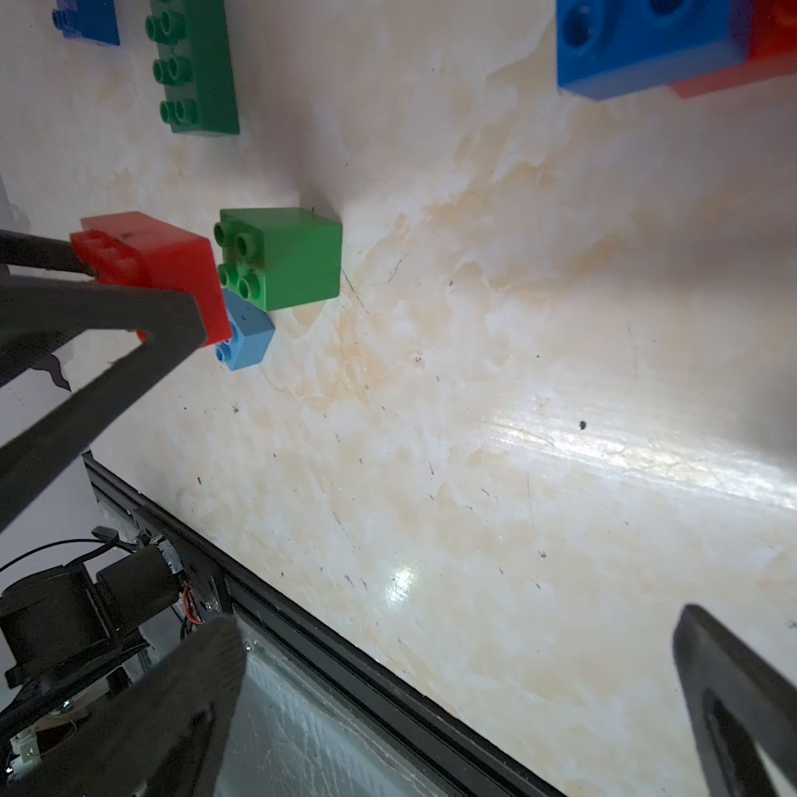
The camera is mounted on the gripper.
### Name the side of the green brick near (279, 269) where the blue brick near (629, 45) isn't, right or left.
left

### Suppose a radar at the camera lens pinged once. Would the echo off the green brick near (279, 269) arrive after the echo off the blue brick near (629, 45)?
yes

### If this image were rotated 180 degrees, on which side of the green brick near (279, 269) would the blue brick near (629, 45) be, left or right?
left

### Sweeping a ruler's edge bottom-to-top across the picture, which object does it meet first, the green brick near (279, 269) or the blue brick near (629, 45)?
the green brick

